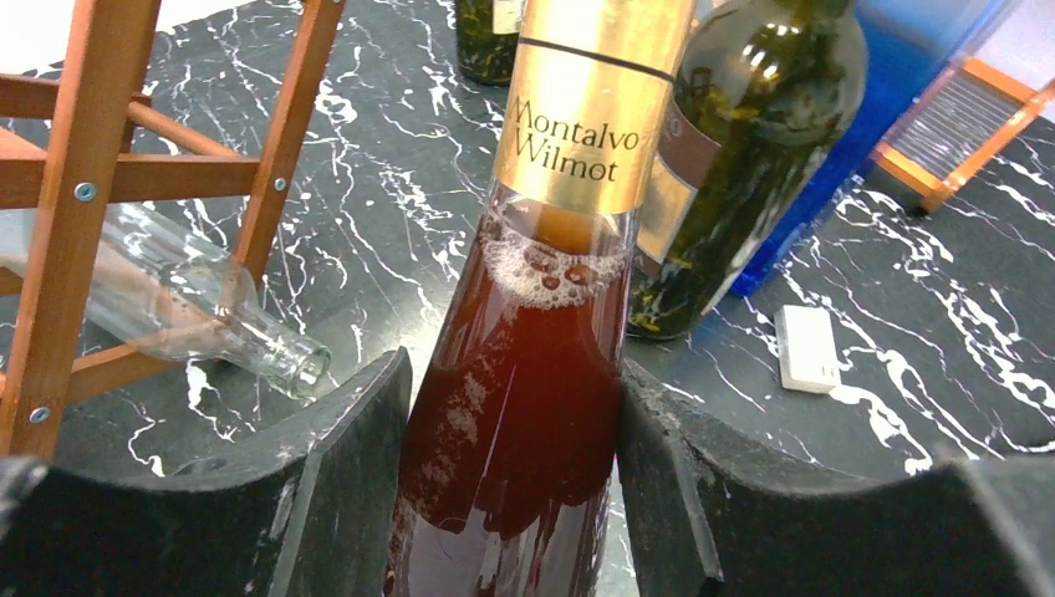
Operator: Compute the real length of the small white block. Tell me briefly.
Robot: It measures roughly 5.8 centimeters.
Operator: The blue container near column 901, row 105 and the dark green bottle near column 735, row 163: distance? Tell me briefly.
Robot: Estimated: 8.4 centimeters.
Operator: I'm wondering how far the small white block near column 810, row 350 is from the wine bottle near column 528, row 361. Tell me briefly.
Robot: Estimated: 30.7 centimeters.
